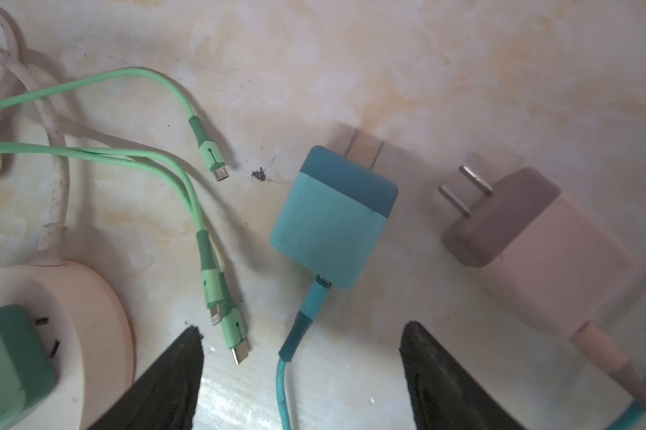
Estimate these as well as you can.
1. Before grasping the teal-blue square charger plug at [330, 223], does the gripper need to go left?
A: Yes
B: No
B
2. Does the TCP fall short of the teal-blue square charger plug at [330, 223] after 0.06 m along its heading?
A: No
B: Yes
A
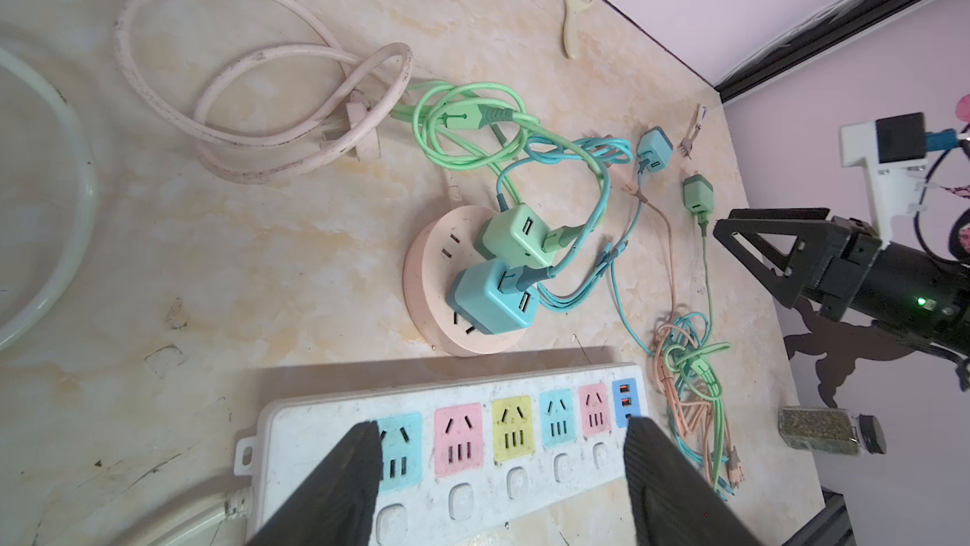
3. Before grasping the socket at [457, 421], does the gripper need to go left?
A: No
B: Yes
B
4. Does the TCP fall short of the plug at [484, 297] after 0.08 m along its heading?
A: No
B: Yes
B
